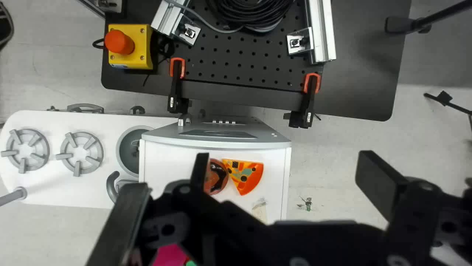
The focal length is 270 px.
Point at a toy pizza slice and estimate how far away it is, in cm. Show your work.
Pixel: (245, 171)
Endpoints: (239, 193), (242, 160)
Apparent size = √((242 − 239)² + (193 − 160)²) = 33 px
Physical size ≈ 5.5 cm
Depth = focal length × physical size / apparent size = 270 × 5.5 / 33 = 45.0 cm
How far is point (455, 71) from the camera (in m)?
1.223
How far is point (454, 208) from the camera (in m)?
0.111
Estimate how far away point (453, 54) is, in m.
1.218
